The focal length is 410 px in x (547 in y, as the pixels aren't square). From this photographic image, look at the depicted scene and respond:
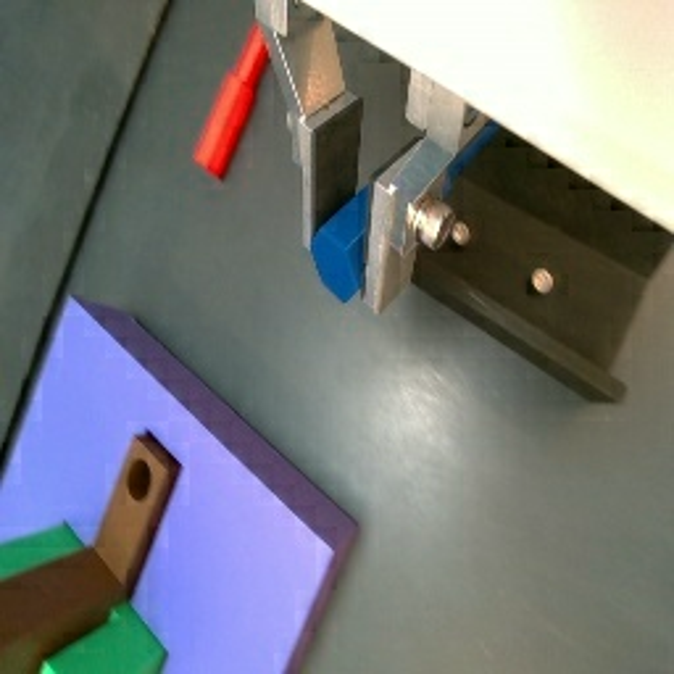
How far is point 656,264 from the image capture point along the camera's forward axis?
21.4 centimetres

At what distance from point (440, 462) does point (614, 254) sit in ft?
0.429

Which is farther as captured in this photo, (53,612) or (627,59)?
(53,612)

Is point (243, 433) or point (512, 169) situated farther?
point (243, 433)

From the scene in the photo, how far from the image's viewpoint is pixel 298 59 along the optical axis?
0.397 ft

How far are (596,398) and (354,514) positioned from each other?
0.149 m

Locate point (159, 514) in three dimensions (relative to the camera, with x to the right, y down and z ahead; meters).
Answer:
(-0.104, 0.081, 0.251)

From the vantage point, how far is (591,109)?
0.200 ft

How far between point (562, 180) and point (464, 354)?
3.53 inches

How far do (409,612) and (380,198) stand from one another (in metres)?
0.210

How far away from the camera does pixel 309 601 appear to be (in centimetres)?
21.9

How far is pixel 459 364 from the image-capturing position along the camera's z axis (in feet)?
0.838

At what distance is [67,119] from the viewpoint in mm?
341

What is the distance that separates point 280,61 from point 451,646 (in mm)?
249

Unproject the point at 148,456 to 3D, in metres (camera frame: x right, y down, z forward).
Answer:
(-0.109, 0.053, 0.248)

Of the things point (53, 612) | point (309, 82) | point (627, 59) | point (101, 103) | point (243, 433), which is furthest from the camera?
point (101, 103)

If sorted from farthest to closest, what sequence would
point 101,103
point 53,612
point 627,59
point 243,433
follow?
1. point 101,103
2. point 243,433
3. point 53,612
4. point 627,59

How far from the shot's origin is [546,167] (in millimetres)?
224

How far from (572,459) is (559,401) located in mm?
25

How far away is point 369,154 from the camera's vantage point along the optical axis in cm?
28.6

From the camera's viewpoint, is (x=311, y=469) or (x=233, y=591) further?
(x=311, y=469)

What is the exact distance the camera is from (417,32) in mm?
76

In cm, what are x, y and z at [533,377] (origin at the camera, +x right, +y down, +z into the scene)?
(12.0, 1.7, 24.1)
